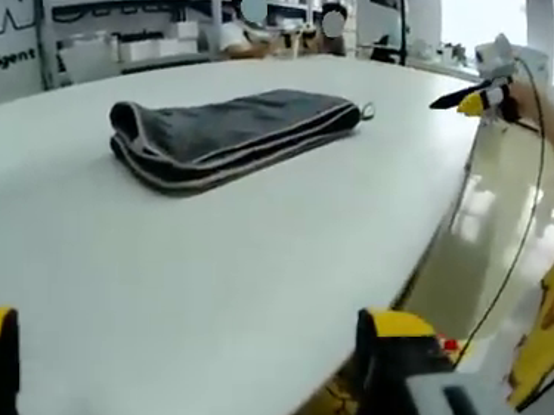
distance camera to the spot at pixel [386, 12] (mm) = 4895
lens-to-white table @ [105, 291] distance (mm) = 181
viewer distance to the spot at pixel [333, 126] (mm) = 456
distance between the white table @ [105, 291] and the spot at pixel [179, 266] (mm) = 56
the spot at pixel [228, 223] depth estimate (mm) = 264
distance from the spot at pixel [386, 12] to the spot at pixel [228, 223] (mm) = 6329
